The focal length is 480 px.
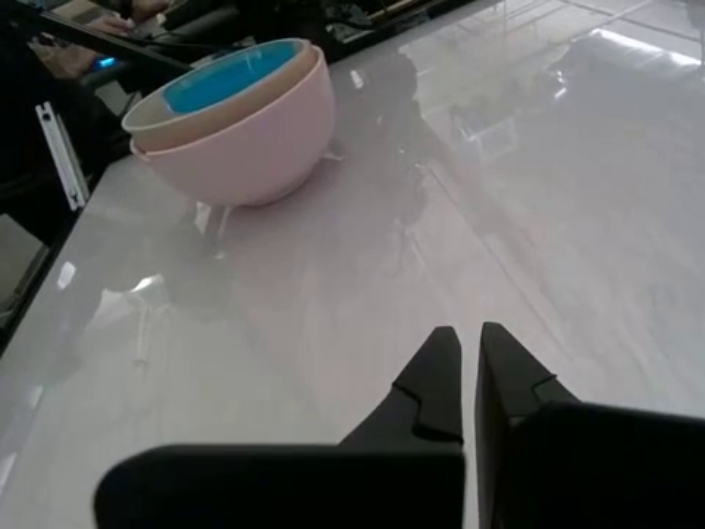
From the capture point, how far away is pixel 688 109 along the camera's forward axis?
320 mm

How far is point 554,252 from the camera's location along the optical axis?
27.3 cm

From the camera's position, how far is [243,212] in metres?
0.44

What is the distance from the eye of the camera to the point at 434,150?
1.315 ft

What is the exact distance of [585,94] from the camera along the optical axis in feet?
1.25

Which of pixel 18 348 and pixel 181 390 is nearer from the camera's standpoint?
pixel 181 390

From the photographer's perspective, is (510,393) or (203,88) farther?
(203,88)

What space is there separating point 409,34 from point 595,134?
1.235 feet

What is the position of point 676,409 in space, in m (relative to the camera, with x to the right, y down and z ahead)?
(0.137, 0.061, 0.189)

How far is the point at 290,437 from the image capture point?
25.1cm

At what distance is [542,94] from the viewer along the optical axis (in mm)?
402

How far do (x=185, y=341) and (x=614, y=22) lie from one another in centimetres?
49.1

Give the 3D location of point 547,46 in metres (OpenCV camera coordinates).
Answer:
(0.197, -0.220, 0.464)

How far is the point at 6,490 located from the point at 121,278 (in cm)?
18.1

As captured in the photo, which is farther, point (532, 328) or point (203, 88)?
point (203, 88)

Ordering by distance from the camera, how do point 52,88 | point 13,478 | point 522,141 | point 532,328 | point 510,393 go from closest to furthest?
1. point 510,393
2. point 532,328
3. point 13,478
4. point 522,141
5. point 52,88

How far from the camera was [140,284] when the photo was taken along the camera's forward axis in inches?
16.31

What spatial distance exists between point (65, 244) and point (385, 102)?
1.227 feet

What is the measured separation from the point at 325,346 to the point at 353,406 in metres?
0.05

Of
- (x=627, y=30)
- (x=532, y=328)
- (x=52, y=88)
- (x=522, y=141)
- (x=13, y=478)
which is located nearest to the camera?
(x=532, y=328)

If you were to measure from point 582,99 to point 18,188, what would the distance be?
81.6 cm

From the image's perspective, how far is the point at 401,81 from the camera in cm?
52.8

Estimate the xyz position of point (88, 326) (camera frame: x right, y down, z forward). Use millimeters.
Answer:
(-211, 50, 396)
